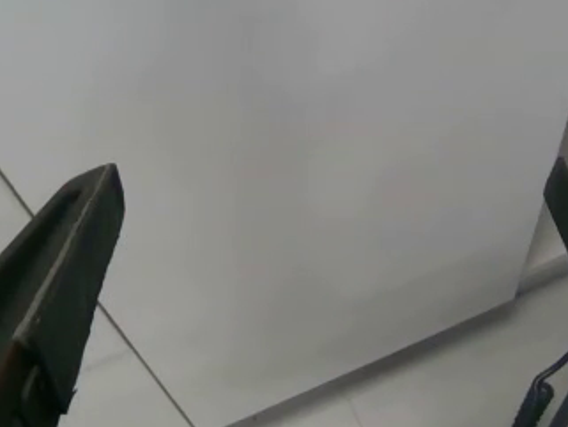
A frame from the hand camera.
> ok so the spot at (x=473, y=241) and the spot at (x=264, y=273), which one is further away from the camera in this shot
spot at (x=473, y=241)
> Seen from the camera, which is farther off, the spot at (x=11, y=410) or the spot at (x=519, y=220)?
spot at (x=519, y=220)
> I'd like to know the distance between the spot at (x=204, y=394) and the spot at (x=264, y=273). (in millimeters) No need to be exact. Digits only.
168
> Where along the depth axis is the spot at (x=204, y=394), counting from the camera, in millimeters? No need to be exact. Digits only.
529
> distance camera the spot at (x=558, y=114)
(in millimeters) No need to be exact. Digits only.
423
> the spot at (x=128, y=15) further than 500 millimeters from cam
Reply YES or NO.
NO
